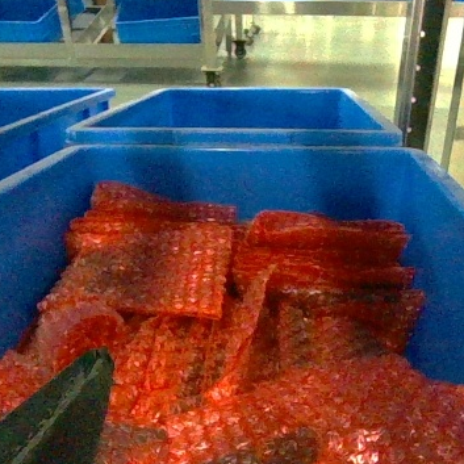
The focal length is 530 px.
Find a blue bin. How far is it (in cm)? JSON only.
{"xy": [201, 117], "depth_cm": 97.9}
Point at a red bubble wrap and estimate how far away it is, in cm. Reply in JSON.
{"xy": [163, 271], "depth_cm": 40.9}
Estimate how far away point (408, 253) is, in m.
0.455
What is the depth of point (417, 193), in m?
0.455
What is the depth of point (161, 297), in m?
0.379
